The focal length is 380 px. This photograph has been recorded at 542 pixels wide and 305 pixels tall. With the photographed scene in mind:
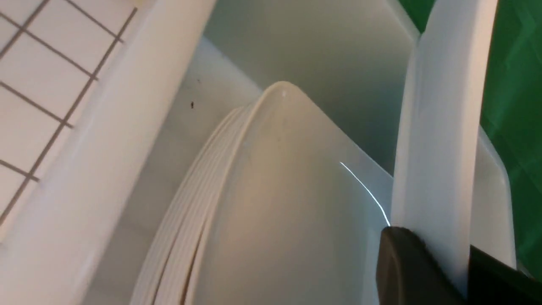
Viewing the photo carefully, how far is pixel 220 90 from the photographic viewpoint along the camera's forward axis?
0.336m

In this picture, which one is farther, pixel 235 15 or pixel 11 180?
pixel 235 15

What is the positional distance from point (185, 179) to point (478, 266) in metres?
0.204

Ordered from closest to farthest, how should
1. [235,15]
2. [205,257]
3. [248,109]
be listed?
[205,257] < [248,109] < [235,15]

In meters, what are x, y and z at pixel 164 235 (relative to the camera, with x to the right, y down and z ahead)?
(-0.067, 0.048, 0.235)

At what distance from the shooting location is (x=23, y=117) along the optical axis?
0.235 m

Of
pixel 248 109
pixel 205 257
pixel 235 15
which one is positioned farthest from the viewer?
pixel 235 15

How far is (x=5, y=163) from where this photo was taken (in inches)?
8.82

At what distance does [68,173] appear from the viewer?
0.110 meters

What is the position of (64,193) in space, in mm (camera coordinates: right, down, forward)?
(-59, 10, 109)

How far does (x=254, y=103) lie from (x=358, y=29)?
0.116 m

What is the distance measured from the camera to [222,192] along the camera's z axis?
8.46 inches

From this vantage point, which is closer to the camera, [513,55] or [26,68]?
[26,68]

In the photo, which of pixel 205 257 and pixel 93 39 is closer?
pixel 205 257

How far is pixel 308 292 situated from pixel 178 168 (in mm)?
131

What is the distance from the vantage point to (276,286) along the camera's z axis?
253 millimetres

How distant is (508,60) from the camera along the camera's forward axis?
1.085ft

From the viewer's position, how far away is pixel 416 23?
1.040 feet

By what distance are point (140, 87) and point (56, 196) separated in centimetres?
4.4

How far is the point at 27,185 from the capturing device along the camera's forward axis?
229mm

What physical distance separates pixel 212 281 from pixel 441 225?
148mm

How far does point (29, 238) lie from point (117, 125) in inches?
1.59

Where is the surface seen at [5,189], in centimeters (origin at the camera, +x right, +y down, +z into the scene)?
(-15.4, 1.9, 22.1)
